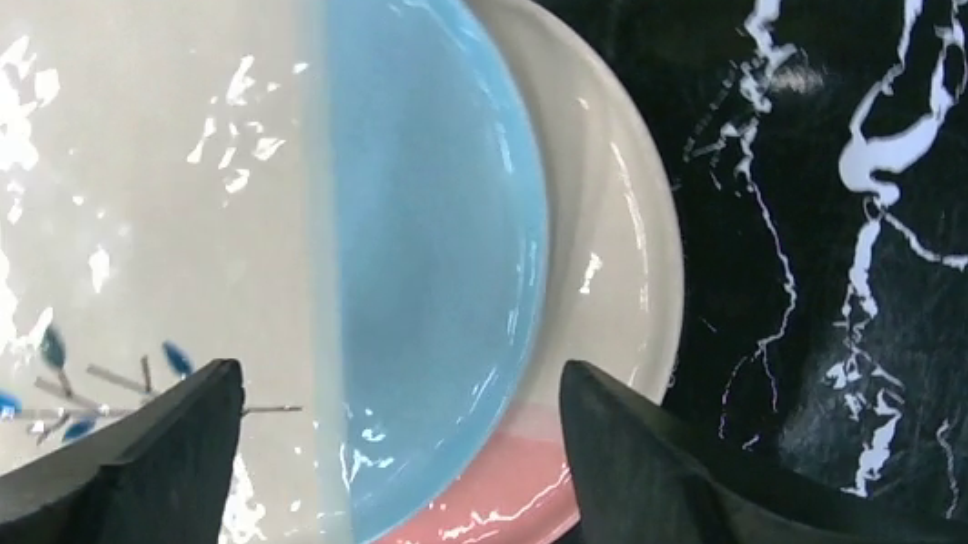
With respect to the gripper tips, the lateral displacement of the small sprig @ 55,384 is 10 cm to the left.
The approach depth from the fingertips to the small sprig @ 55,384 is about 3 cm.
